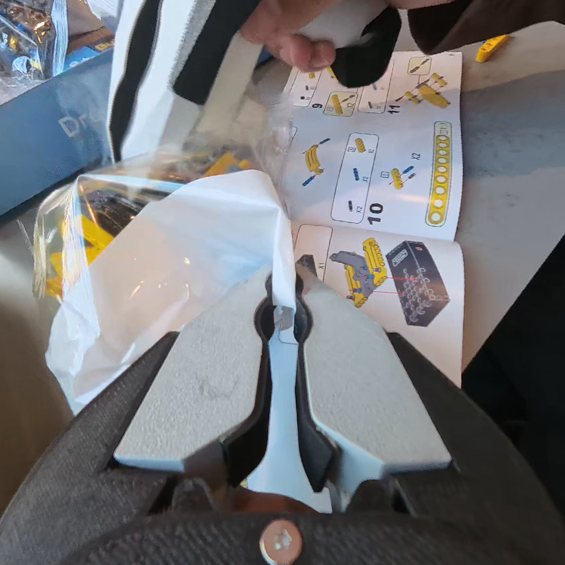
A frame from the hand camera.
Prompt: How much distance separates the camera from the pale tabletop located at x=544, y=118? I need it in mm.
Response: 234 mm

Prompt: How much distance separates the camera from pixel x=487, y=62? I need it in mm.
Response: 269 mm

Prompt: How much distance separates the camera from the dark blue cardboard box located at x=5, y=159? I need it in mm.
Response: 212 mm

Prompt: How much distance separates the camera from pixel x=543, y=153? I need it in mm.
Response: 219 mm

Prompt: How much distance separates the camera from the open instruction booklet located at x=400, y=172? I need it in mm.
Response: 207 mm

Prompt: How much distance separates the camera from pixel x=125, y=4? I need it in mm.
Response: 163 mm

Prompt: From the camera's viewpoint, is pixel x=435, y=413 closer in than pixel x=557, y=342? Reply YES or NO.
Response: YES

